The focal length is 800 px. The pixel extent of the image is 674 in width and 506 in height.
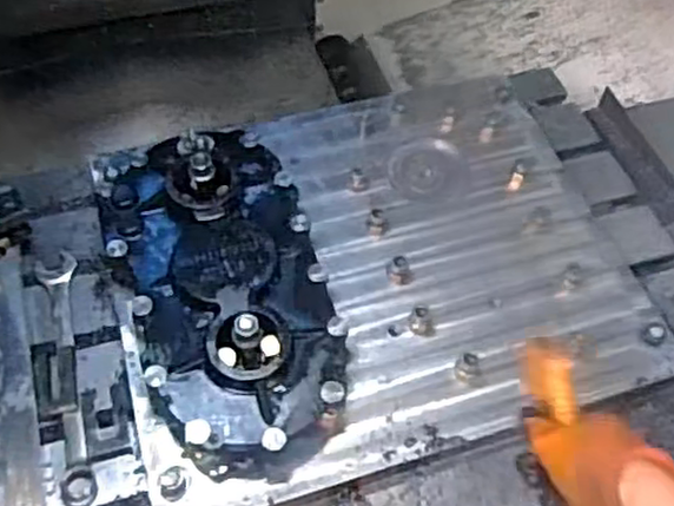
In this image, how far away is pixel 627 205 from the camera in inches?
41.40

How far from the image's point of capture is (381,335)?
3.004 feet

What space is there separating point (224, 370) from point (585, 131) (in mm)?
667

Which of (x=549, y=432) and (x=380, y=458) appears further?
(x=380, y=458)

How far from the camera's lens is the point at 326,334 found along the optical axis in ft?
2.820

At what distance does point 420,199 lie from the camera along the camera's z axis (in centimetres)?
104.6

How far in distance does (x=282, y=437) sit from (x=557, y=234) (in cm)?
44.3

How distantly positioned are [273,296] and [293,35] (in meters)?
1.019

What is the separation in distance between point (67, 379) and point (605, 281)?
2.072 ft

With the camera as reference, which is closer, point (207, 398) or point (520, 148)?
point (207, 398)

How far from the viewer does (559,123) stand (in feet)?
3.873

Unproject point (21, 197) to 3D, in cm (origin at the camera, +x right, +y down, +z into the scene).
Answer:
(-37.3, -6.7, 94.9)

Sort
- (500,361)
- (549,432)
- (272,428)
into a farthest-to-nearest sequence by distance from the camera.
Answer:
(500,361)
(272,428)
(549,432)

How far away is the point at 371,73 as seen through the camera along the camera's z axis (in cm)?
203.9

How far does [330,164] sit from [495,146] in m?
0.245

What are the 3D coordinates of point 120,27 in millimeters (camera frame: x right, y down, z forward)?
(-458, -478, 1668)

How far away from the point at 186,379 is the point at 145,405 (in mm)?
65

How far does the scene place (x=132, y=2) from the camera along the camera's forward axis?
5.418 ft

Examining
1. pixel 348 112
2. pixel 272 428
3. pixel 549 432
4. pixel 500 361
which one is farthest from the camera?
pixel 348 112

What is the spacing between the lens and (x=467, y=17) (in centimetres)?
200.4

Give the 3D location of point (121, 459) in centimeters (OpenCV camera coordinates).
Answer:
(-22.7, 21.6, 86.8)

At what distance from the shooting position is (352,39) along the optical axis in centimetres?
199.8

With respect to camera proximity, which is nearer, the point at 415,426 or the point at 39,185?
the point at 415,426
